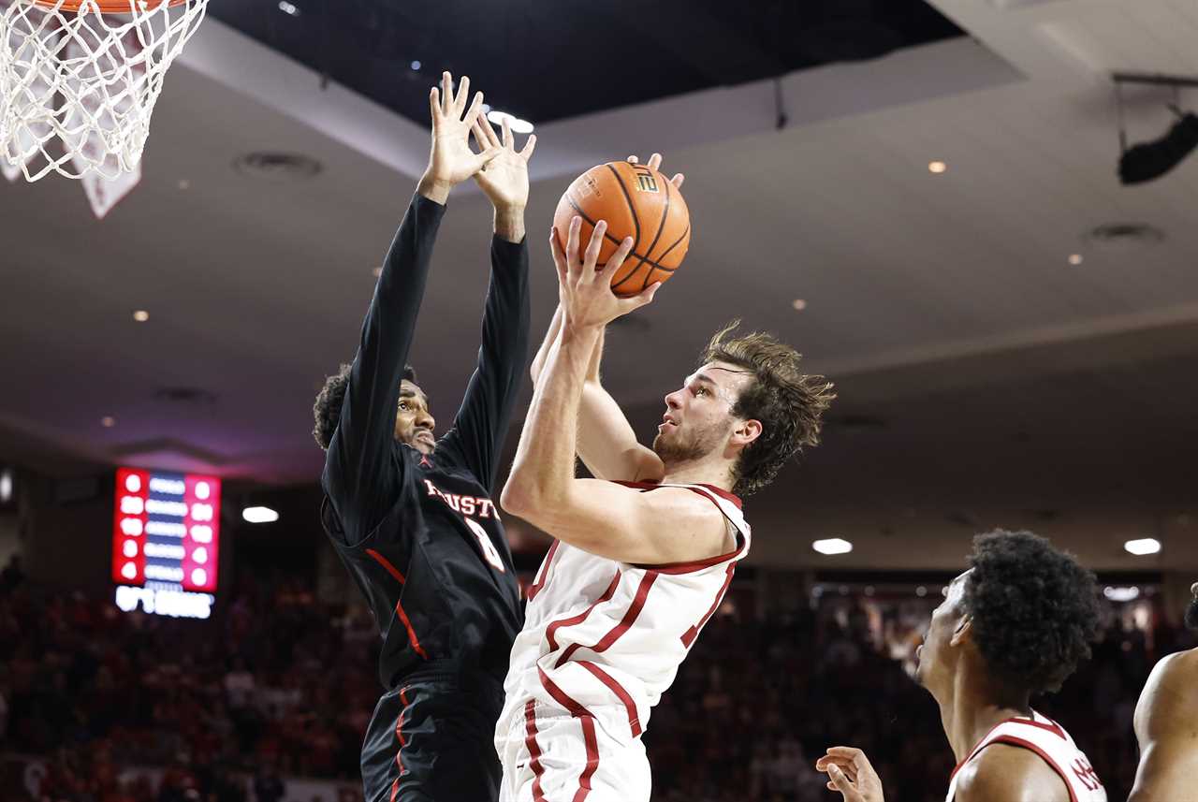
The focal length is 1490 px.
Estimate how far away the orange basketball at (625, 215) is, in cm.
292.4
